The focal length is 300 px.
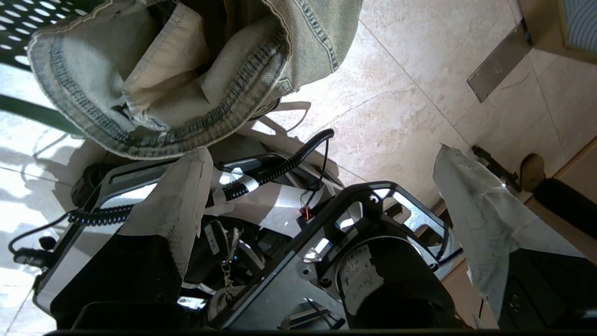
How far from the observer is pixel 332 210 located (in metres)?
0.298

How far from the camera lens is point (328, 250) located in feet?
1.020

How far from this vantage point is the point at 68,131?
55.1 cm

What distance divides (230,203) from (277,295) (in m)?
0.273

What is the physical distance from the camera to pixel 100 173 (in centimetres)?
61.8

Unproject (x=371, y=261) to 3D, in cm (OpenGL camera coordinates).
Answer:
(6.1, -7.8, -26.0)

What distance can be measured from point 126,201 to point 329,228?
34.4cm

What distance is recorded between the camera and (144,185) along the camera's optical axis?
47.0 centimetres

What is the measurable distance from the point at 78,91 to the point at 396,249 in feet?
1.109

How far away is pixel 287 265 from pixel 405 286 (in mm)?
127

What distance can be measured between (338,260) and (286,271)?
0.061 meters

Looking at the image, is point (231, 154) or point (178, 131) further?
point (231, 154)

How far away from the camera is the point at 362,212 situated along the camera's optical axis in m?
0.302

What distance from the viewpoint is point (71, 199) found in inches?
24.75

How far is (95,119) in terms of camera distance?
0.302 m

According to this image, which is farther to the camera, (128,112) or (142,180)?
(142,180)

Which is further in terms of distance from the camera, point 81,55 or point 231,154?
point 231,154

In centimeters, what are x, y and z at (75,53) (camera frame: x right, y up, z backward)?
(-21.1, 10.9, -28.0)

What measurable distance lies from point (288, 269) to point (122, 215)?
0.297m

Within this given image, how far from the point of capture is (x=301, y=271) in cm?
32.1

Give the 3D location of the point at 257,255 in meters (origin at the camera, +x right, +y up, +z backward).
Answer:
(-0.103, -0.204, -0.723)
